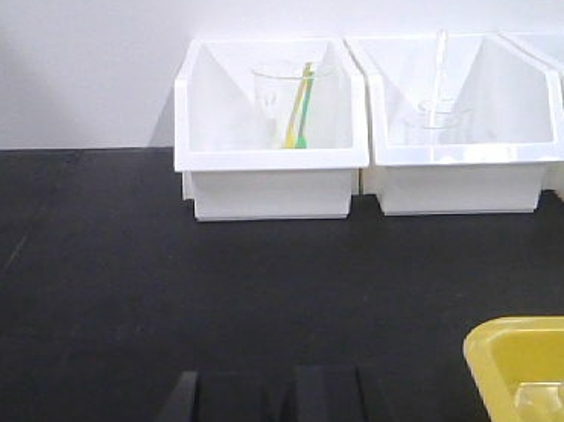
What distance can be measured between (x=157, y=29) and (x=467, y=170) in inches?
14.11

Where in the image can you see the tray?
[520, 406]

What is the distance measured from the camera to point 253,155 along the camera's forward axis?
0.597 m

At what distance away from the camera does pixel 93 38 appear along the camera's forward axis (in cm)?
78.1

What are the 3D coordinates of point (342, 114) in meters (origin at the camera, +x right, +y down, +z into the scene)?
(0.052, -0.082, 0.639)

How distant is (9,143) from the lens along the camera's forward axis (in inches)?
32.30

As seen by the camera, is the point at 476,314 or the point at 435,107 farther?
the point at 435,107

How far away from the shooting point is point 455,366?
0.438m

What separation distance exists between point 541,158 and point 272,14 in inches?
12.69

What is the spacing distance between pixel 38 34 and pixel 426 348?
535 mm

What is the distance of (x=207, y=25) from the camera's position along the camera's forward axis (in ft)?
2.561

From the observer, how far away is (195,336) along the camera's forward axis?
47.4cm

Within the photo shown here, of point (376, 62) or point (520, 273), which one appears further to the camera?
point (376, 62)

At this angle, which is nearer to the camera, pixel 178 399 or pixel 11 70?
pixel 178 399

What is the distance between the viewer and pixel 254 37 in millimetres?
788

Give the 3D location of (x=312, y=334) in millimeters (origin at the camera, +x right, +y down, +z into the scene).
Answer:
(19, 79, 474)

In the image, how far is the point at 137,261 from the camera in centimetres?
57.1

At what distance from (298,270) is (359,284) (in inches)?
1.87
